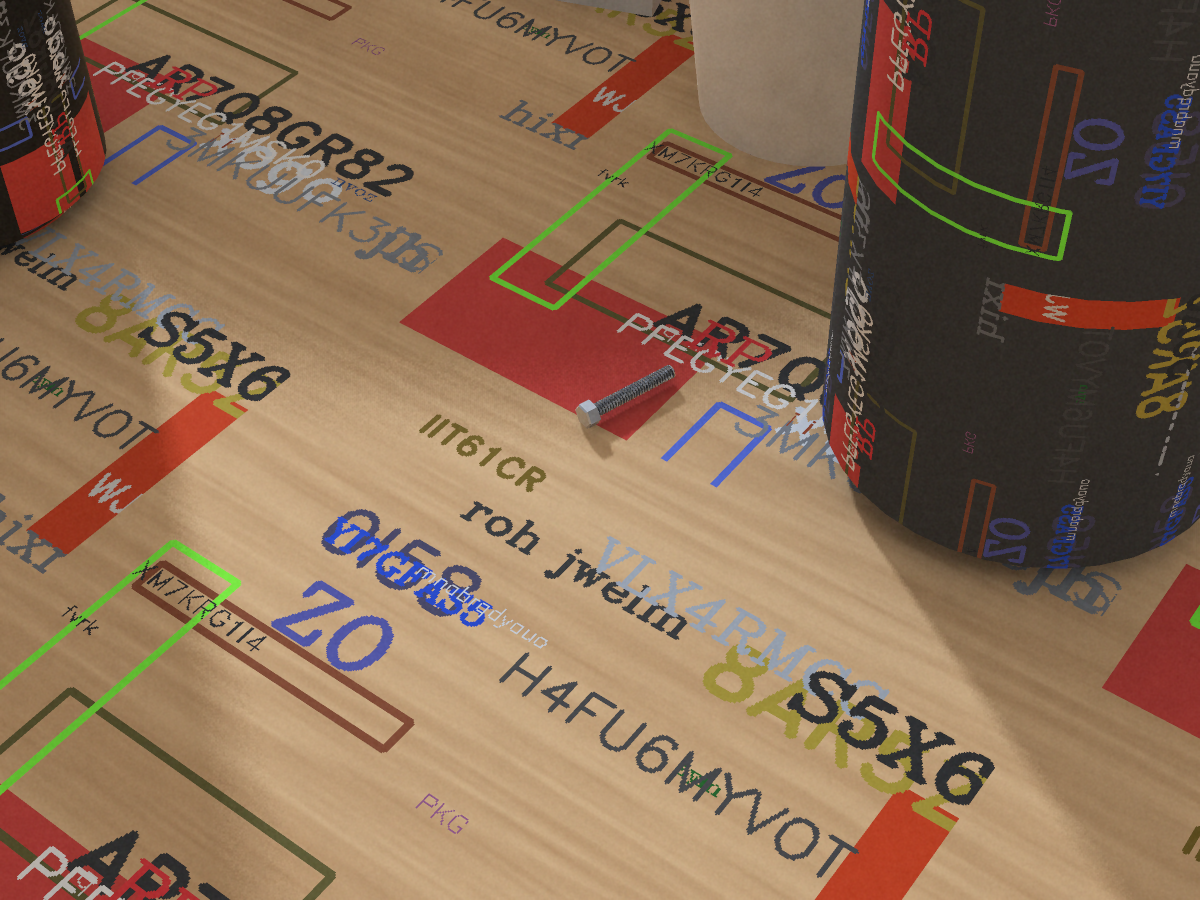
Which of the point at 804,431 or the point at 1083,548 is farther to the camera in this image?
the point at 804,431

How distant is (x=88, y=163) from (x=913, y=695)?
0.716ft

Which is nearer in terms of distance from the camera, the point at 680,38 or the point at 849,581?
the point at 849,581

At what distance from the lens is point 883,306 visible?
30.3cm

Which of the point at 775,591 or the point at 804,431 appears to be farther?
the point at 804,431

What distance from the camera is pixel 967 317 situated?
289mm

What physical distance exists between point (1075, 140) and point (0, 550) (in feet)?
0.676

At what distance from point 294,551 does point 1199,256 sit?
167 mm

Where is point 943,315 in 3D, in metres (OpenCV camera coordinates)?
(0.056, -0.022, 0.292)

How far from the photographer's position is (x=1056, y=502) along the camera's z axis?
0.310 m

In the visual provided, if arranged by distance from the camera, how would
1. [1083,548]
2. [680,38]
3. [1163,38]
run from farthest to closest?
[680,38] > [1083,548] > [1163,38]

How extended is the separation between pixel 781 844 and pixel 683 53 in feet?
0.746

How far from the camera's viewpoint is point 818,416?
14.09 inches

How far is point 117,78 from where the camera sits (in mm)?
444

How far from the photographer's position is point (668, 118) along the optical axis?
0.429 m

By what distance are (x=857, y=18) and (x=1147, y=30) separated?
0.145 metres

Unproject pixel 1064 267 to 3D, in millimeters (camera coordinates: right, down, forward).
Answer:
(71, -28, 274)

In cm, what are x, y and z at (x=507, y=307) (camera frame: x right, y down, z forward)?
(-2.0, -3.0, 38.2)

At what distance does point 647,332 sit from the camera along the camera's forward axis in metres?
0.376

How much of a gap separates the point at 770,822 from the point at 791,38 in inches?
7.00

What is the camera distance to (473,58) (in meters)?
0.448

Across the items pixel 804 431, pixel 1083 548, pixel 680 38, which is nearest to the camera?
pixel 1083 548

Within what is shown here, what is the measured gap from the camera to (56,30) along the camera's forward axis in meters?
0.377
